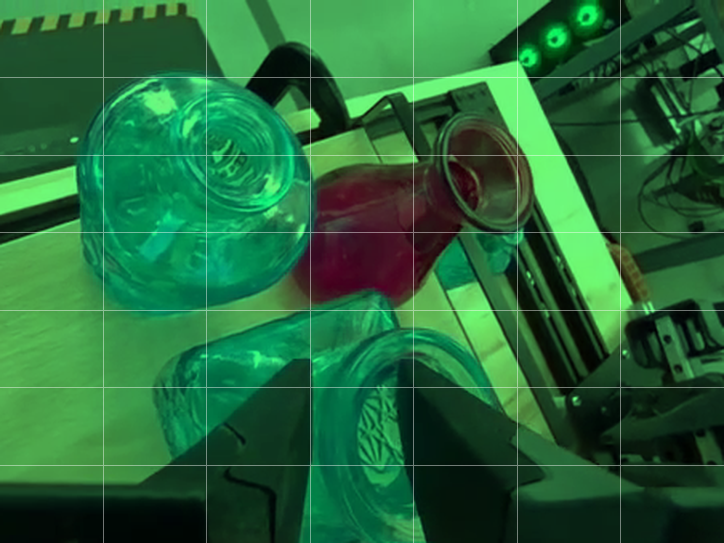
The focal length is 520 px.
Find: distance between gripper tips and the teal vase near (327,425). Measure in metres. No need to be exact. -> 0.01 m
